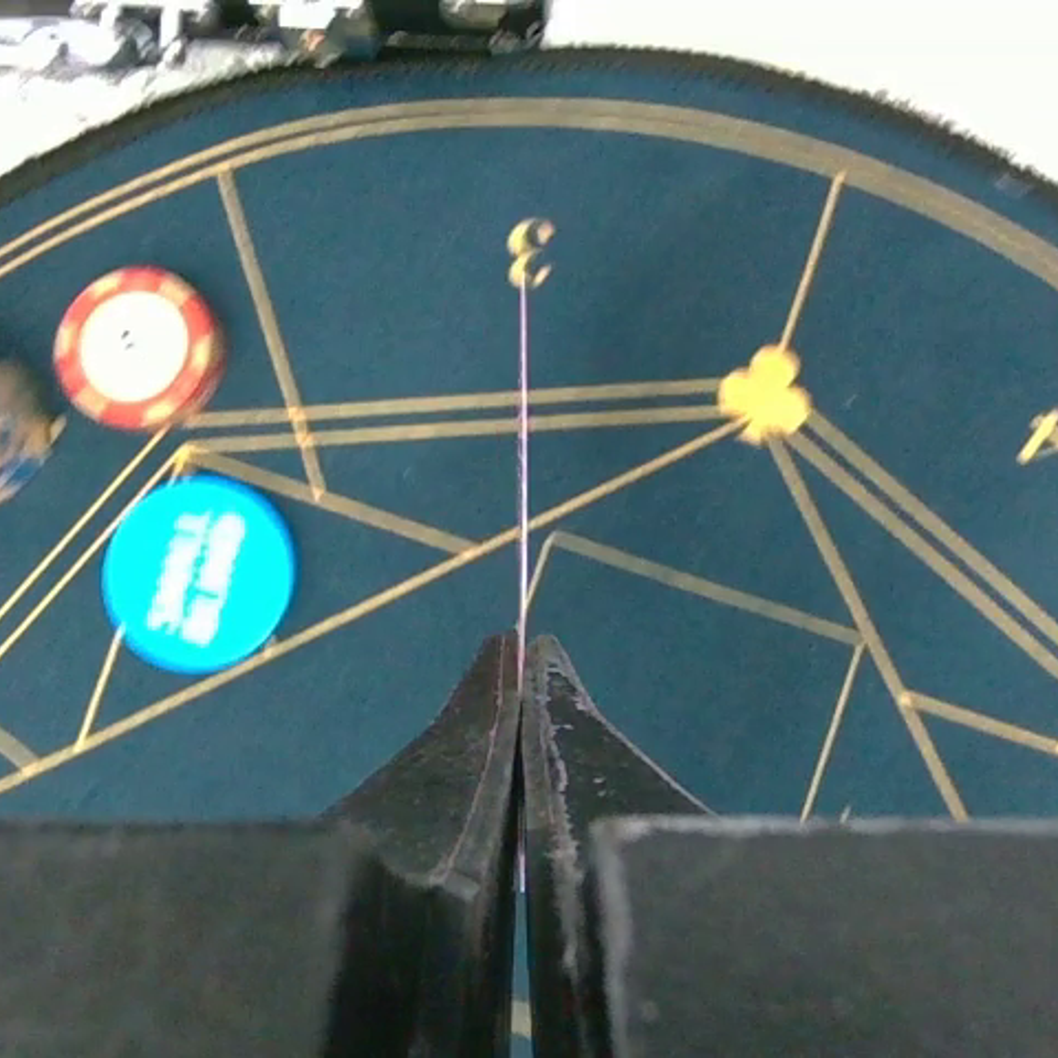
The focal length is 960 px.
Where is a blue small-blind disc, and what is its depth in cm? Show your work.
Pixel: (203, 556)
Endpoints: (198, 479), (198, 673)
Size in the image = 673 - 479 = 194 px
True size: about 5.1 cm
Depth = focal length * true size / size in the image = 960 * 5.1 / 194 = 25.2 cm
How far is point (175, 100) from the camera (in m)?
0.261
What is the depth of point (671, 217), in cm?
25.6
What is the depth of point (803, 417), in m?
0.256
